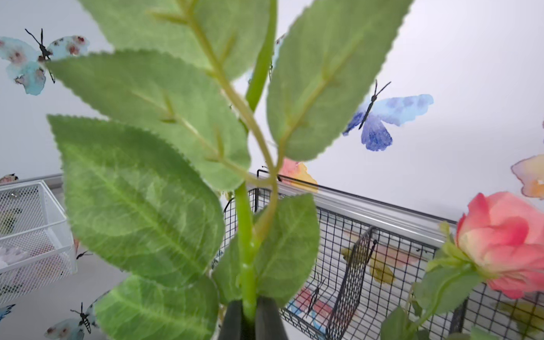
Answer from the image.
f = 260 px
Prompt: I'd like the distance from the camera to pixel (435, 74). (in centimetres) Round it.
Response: about 36 cm

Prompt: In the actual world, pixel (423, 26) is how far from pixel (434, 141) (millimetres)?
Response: about 141 mm

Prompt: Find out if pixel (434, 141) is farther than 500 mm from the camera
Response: no

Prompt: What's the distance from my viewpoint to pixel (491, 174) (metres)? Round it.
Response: about 0.35 m

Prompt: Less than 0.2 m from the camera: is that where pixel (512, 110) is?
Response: no

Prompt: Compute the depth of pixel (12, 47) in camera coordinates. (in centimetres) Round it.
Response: about 40 cm

